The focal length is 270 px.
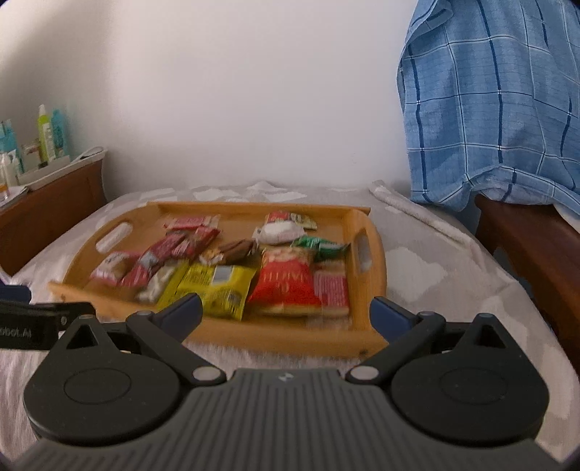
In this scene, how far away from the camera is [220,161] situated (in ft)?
2.143

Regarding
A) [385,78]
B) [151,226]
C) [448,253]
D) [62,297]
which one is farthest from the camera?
[385,78]

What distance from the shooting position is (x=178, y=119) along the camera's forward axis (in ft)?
1.998

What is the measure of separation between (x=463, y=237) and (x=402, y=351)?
364 millimetres

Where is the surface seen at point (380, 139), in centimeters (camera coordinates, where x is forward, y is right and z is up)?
(57.9, 21.7, 21.4)

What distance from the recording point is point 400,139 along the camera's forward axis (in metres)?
0.569

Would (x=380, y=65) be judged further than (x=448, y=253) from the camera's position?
Yes

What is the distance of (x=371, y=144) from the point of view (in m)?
0.588

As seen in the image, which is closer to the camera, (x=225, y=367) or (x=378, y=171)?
(x=225, y=367)

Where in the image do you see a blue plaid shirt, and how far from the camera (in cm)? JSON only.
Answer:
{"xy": [500, 109], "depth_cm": 34.5}

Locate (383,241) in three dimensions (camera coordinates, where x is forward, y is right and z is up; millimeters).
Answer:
(359, 133, -15)

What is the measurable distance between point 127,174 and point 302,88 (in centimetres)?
54.8

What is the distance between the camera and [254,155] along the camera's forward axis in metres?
0.638

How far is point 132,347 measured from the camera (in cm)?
7.4

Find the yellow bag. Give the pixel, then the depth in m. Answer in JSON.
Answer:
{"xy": [218, 288], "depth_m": 0.233}

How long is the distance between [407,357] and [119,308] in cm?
23.8

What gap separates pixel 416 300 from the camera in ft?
0.805

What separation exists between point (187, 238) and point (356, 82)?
485mm

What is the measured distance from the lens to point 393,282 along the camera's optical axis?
277 millimetres
